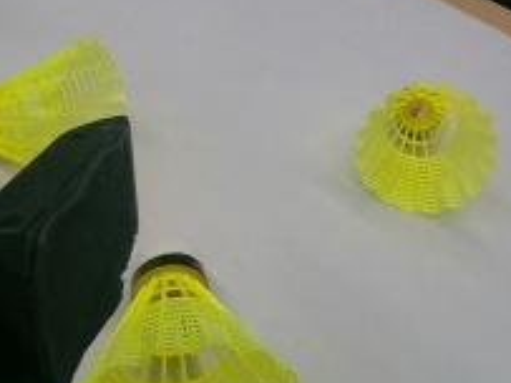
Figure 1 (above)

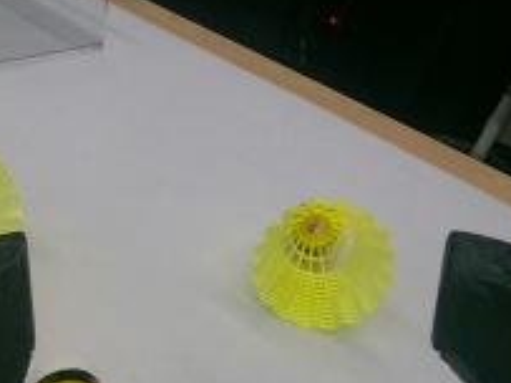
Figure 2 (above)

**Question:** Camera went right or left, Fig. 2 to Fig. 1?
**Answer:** Left

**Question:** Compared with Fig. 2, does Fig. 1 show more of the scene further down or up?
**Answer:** Down

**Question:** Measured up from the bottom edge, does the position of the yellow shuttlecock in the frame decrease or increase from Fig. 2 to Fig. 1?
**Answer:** Increase

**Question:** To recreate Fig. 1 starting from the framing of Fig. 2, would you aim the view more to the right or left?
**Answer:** Left

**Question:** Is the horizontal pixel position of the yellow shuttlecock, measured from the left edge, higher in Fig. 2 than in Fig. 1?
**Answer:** No

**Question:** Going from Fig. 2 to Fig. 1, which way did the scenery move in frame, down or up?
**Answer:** Up

